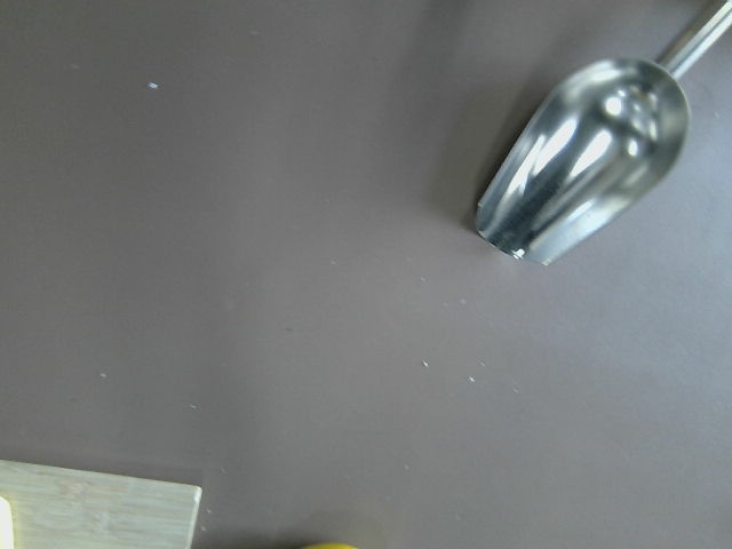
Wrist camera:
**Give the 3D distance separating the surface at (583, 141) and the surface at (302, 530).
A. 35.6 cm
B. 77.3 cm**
A

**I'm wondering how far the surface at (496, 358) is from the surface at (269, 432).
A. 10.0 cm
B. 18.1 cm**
B

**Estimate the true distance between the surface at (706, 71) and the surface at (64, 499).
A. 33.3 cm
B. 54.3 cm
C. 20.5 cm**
B

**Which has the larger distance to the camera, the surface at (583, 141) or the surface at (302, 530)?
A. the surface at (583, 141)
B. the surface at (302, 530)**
B

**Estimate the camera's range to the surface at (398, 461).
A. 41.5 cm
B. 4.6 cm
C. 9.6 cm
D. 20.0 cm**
A

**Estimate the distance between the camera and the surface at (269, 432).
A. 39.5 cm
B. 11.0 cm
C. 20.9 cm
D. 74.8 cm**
A

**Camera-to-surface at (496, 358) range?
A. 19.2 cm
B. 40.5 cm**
B

